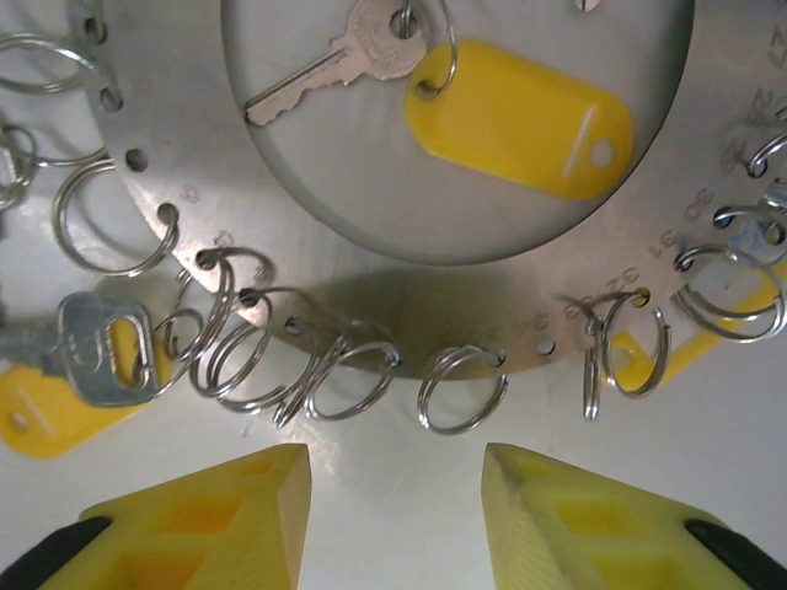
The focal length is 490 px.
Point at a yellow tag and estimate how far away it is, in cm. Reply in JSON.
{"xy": [518, 122], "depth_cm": 9.5}
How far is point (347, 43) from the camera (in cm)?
9.2
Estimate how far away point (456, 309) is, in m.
0.11
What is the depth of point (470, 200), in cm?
10.3
